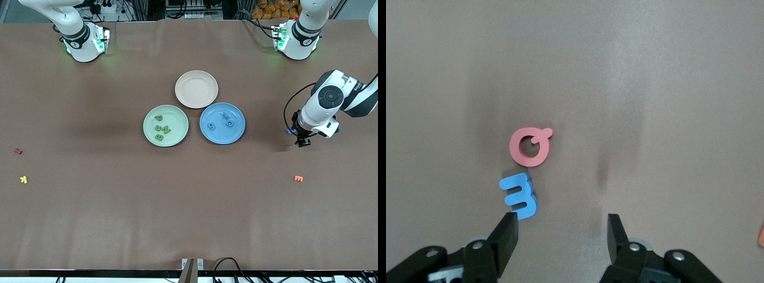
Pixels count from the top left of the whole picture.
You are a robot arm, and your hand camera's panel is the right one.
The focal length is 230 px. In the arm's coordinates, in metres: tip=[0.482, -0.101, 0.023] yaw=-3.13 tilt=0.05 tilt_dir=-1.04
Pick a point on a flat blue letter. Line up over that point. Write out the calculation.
Flat blue letter: pixel (521, 195)
Where the gripper would land: (565, 215)
Error right in the image ≈ -0.036 m
Error up in the image ≈ 0.019 m
Image right, in the arm's axes = (cos(yaw), sin(yaw)) = (cos(-3.13), sin(-3.13)) = (-1.000, -0.012)
Image up, in the arm's axes = (-sin(yaw), cos(yaw)) = (0.012, -1.000)
Move = error right · image right + error up · image up = -0.036 · (-1.000, -0.012) + 0.019 · (0.012, -1.000) = (0.036, -0.019) m
Goal = tip + move = (0.482, -0.101) + (0.036, -0.019) = (0.518, -0.120) m
Length of the move = √(0.036² + (-0.019)²) = 0.041 m
Lined up to begin with (within 0.02 m)? 0.041 ≥ 0.02, so no
